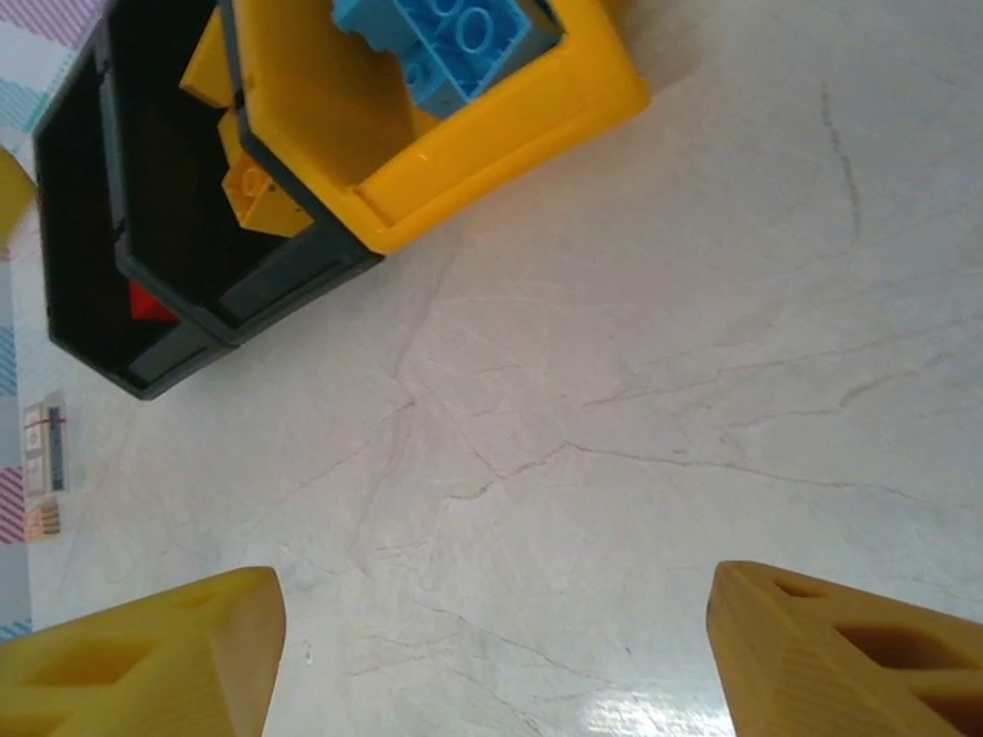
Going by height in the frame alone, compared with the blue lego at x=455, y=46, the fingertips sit lower.
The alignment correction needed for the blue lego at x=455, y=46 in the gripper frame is 12mm to the left and 81mm up.
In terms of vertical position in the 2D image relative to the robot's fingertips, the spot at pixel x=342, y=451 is further up.
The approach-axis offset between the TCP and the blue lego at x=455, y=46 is 157mm.
